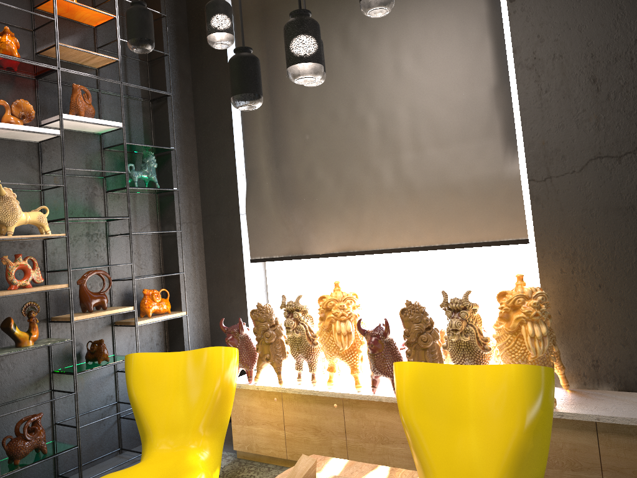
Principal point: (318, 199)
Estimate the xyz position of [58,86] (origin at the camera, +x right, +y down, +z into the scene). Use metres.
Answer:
(-1.74, -0.76, 3.68)

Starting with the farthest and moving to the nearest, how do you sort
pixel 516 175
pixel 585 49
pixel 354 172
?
1. pixel 354 172
2. pixel 516 175
3. pixel 585 49

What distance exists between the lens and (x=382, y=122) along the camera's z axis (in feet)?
12.6

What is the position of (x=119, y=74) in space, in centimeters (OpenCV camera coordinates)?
(-149, -93, 412)

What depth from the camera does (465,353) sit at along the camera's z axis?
9.46 ft

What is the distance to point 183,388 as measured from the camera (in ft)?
10.1

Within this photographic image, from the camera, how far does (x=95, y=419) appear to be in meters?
3.92

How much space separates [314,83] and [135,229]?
23814 millimetres

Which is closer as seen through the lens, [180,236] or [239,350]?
[239,350]

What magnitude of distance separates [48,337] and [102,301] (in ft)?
1.32

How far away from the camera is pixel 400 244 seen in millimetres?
3757

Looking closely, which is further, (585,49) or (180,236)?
(180,236)

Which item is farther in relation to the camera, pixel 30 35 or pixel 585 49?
pixel 30 35

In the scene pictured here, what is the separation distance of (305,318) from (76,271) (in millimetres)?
1730

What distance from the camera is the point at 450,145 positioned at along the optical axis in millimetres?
3573

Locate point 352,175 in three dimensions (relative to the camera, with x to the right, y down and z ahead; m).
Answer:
(0.24, -0.17, 3.96)

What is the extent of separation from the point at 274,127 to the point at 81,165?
4.80 ft

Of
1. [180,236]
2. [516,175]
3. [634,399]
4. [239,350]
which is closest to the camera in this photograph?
[634,399]

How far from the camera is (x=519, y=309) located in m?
2.66

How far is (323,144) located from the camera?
4.09m

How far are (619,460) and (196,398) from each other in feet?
6.89

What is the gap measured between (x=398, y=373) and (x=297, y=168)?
7.09 ft

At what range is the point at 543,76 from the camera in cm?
306
